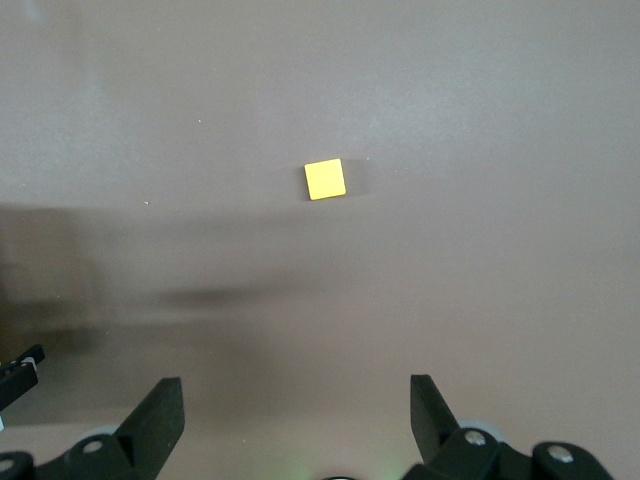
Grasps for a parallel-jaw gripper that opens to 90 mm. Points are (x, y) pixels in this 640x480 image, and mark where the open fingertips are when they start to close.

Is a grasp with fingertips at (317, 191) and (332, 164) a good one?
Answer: No

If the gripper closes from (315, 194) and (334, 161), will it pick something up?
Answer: No

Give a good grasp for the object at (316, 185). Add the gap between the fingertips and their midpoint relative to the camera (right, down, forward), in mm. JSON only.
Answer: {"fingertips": [[302, 183], [350, 174]], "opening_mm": 70, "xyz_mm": [6, -91, 562]}

